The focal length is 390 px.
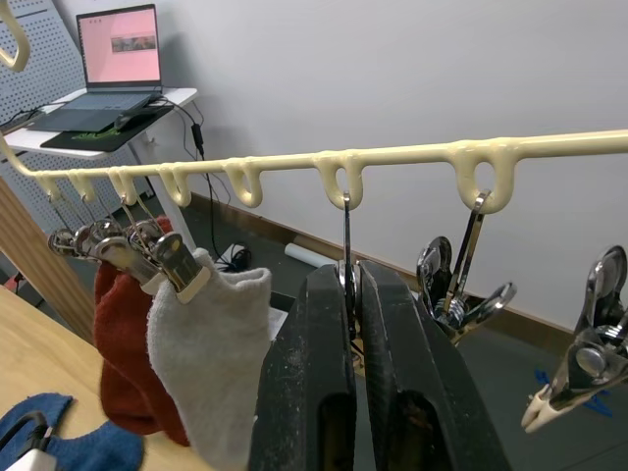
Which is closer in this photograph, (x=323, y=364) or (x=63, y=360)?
(x=323, y=364)

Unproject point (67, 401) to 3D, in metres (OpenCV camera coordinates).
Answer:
(-0.242, 0.165, 0.372)

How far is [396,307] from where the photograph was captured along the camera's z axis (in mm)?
76

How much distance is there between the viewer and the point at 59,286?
0.479 meters

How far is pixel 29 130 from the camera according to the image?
3.353 ft

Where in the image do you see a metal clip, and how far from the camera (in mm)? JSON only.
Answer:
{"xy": [346, 266], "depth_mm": 103}

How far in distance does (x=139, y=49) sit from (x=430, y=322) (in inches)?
47.55

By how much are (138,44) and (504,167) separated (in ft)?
3.886

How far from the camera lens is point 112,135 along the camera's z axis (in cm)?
91.7

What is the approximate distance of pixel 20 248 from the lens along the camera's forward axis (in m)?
0.434

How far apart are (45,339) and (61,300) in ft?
0.170

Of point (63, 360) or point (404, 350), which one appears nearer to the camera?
point (404, 350)

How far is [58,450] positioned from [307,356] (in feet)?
1.256

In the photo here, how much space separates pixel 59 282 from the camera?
0.478m

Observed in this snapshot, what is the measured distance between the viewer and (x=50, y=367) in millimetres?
418

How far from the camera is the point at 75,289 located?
0.495 metres

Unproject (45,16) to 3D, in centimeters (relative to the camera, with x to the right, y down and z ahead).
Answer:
(-89.1, -71.9, 125.8)
